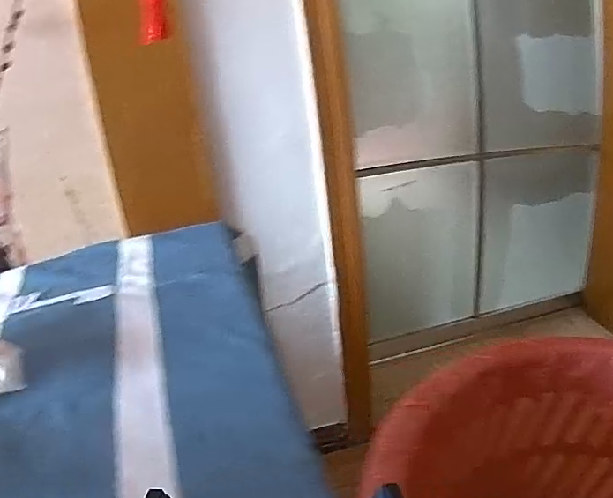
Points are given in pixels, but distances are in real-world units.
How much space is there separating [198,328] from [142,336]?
40 mm

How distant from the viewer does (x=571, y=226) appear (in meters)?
1.59

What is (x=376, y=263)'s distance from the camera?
1452 mm

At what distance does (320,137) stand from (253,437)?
76.1cm

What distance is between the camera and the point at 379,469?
21.3cm

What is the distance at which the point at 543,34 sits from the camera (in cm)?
133.6

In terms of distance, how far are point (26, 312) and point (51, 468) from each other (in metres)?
0.21

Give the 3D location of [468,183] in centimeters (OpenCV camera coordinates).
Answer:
(43.9, -19.0, 144.1)

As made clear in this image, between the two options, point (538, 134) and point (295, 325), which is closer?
point (295, 325)

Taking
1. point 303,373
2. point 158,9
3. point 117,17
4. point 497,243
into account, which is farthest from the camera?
point 497,243

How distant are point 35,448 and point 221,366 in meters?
0.12

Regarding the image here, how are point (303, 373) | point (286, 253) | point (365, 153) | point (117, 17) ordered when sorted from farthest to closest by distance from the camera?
point (365, 153)
point (303, 373)
point (286, 253)
point (117, 17)

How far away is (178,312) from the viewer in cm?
38.2

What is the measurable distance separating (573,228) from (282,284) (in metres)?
1.06

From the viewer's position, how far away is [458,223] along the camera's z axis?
147.8 centimetres

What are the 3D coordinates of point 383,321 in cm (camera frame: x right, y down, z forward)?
(21.9, 20.2, 153.1)

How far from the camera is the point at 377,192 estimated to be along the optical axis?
4.513 feet

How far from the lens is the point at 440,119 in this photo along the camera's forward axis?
135.1 cm

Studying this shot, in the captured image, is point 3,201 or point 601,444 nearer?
point 601,444

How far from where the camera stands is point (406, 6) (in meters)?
1.22

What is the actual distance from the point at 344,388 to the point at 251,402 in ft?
3.10

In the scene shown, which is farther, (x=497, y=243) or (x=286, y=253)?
(x=497, y=243)

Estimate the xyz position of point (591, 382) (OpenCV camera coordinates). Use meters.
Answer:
(0.182, 0.076, 0.305)
